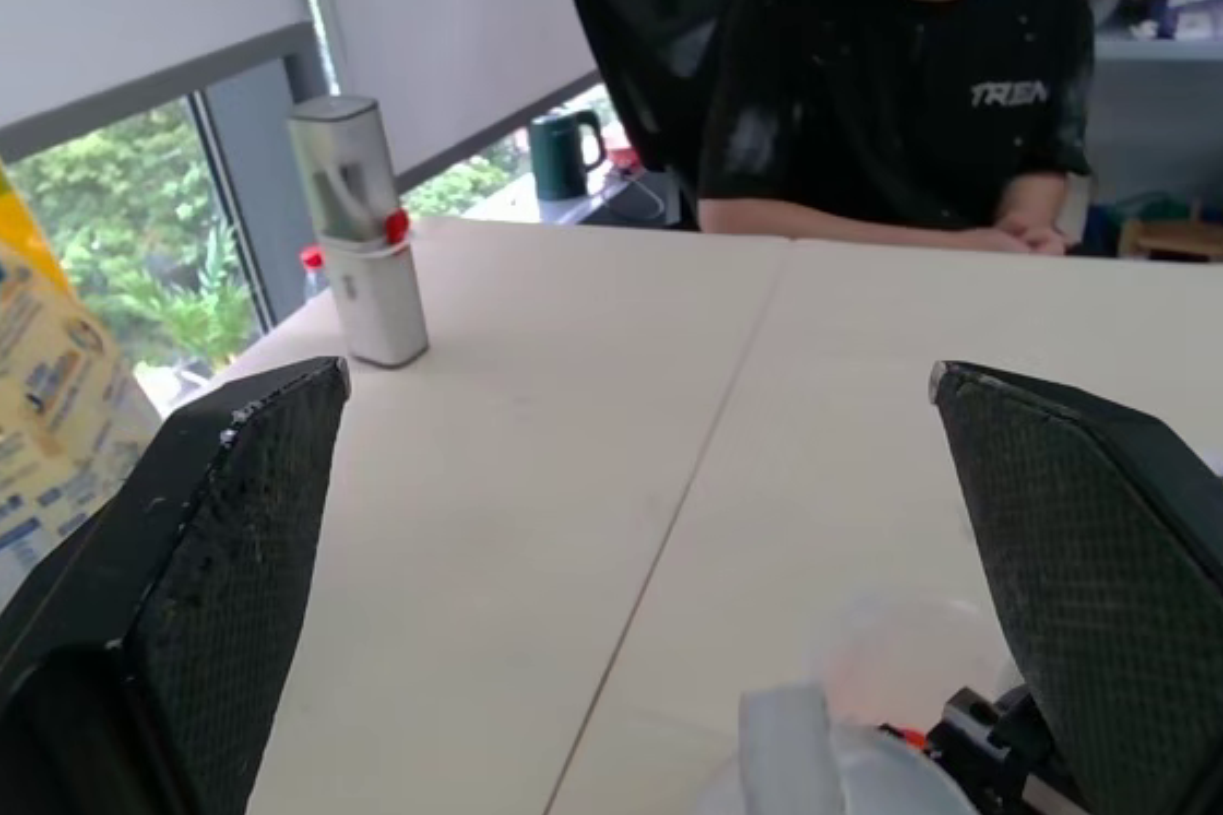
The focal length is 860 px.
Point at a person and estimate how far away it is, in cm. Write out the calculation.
Pixel: (907, 38)
Edges: (730, 7), (1092, 30)
Apparent size = √((1092 - 730)² + (30 - 7)²) = 363 px
True size ≈ 39.8 cm
Distance from the camera = focal length × true size / apparent size = 860 × 39.8 / 363 = 94.3 cm
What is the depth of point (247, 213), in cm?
110.5
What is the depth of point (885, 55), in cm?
90.5
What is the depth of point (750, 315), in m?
0.640
